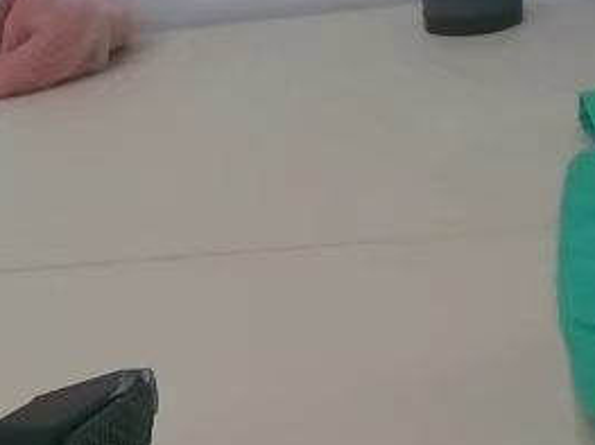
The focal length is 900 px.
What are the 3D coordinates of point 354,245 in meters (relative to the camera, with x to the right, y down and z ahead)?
(0.020, 0.008, 0.310)

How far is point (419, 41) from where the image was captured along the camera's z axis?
55.5 cm

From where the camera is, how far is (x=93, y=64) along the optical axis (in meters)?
0.617

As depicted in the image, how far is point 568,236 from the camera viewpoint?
0.927ft

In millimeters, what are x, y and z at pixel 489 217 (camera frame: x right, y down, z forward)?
(67, -1, 308)

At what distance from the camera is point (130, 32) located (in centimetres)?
64.0

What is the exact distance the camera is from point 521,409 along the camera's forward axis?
0.210m

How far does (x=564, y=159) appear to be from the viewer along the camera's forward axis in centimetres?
34.6

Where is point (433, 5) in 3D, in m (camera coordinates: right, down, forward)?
(0.087, -0.136, 0.572)

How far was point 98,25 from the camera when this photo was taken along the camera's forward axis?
23.99 inches

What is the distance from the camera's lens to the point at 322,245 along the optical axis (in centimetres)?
31.5

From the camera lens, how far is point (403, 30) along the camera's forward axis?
1.926 feet
